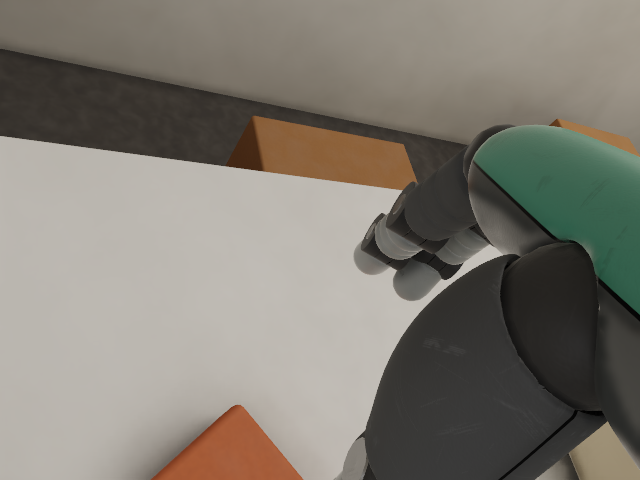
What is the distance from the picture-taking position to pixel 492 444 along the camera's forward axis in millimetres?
95

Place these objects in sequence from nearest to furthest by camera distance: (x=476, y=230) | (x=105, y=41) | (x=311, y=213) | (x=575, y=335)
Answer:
(x=575, y=335) → (x=476, y=230) → (x=311, y=213) → (x=105, y=41)

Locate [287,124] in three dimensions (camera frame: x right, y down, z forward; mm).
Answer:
(-66, -233, 1067)

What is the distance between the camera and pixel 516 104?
84.76 inches

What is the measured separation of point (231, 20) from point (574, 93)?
4.763ft

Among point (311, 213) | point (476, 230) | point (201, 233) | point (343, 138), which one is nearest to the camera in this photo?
point (476, 230)

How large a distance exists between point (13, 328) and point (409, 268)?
297 mm

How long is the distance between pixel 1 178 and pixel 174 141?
116.7cm

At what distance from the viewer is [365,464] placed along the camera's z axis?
119 mm

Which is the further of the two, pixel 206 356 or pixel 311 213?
pixel 311 213

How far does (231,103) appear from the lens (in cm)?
176.2

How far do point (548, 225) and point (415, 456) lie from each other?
0.052 m

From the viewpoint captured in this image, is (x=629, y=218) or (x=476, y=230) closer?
(x=629, y=218)

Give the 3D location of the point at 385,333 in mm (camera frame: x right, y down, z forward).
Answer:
(67, 95, 539)

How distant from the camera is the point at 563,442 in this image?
0.307 ft

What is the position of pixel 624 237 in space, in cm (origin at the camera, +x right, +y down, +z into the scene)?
(4.9, 0.0, 8.5)

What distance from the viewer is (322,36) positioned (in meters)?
1.644

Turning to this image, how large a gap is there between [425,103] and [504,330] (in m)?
2.042

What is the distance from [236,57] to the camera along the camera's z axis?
1.644m

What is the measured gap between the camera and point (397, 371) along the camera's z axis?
0.109 metres

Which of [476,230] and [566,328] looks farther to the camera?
[476,230]

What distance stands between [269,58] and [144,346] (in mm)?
1419

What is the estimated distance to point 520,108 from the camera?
2182 millimetres
